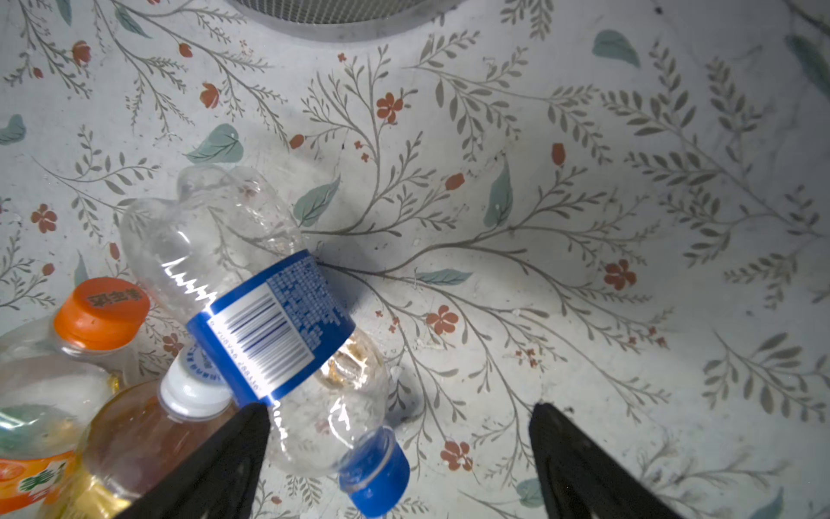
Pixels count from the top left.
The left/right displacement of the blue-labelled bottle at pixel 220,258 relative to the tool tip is 2.8 inches to the left.
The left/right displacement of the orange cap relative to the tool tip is 5.6 inches to the left.
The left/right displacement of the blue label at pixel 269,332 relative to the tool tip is 2.0 inches to the left.
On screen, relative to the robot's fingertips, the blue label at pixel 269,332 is higher.
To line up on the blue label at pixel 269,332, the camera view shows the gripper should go up.
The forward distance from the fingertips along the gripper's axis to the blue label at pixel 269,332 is 0.8 inches.
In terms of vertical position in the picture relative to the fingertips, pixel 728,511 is further down.
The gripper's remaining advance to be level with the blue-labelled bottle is 1.4 inches.
